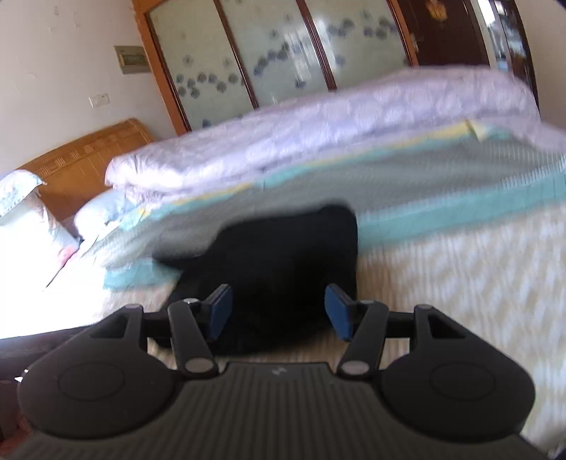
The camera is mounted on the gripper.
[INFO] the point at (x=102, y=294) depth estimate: 0.42 m
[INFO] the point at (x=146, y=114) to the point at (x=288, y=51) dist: 1.21 m
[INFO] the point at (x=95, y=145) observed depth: 1.21 m
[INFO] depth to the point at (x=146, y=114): 1.77 m
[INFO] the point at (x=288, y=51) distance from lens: 1.68 m
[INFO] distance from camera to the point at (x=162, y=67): 1.84 m
